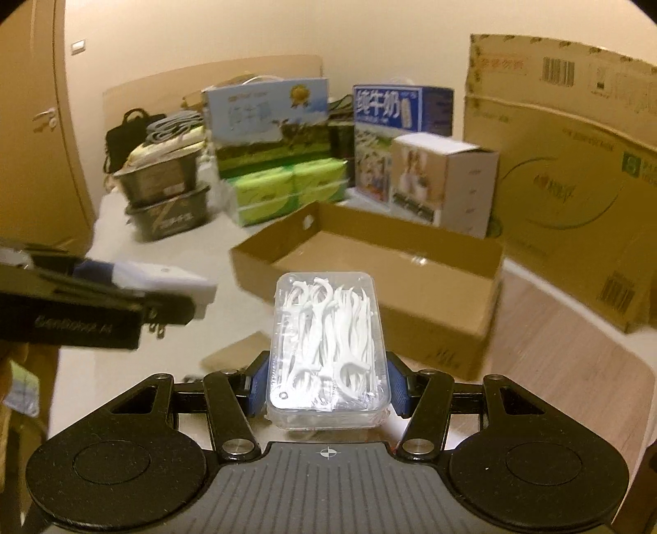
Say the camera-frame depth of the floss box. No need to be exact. approximately 0.13 m
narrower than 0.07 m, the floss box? yep
